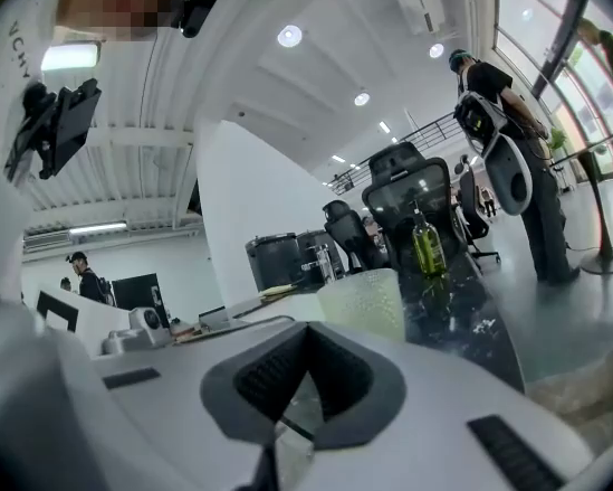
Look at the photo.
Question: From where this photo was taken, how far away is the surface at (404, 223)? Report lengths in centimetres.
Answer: 94.7

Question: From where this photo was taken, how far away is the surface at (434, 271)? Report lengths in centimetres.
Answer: 34.6

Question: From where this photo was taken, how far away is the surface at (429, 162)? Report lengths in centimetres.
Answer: 71.9

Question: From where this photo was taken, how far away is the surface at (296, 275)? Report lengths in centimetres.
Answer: 176.1

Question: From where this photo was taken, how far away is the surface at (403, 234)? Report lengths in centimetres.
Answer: 98.3

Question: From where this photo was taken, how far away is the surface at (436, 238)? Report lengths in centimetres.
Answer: 34.2

